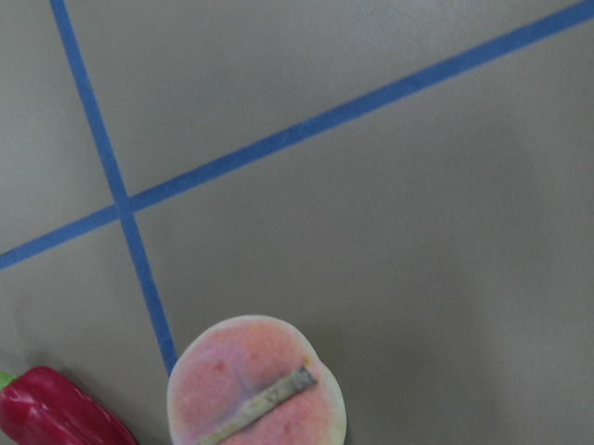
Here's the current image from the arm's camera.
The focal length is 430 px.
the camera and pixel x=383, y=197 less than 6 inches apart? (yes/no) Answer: no
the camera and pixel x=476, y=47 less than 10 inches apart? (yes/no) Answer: yes
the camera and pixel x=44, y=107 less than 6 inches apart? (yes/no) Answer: no
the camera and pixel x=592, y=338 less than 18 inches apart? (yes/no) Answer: yes
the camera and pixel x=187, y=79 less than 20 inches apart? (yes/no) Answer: yes
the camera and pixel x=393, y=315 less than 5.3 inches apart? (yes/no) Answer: no
